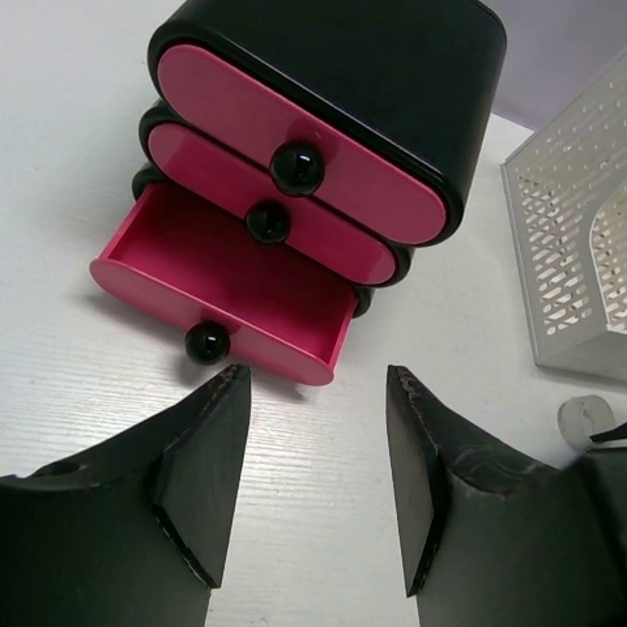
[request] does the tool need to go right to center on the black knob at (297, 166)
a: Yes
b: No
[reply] b
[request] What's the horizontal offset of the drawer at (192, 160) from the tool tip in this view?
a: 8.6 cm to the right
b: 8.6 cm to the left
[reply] b
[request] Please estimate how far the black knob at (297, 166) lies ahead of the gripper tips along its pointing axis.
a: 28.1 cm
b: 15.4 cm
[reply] b
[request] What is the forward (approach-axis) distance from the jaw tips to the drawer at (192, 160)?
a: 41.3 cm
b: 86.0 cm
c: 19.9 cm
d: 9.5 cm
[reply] c
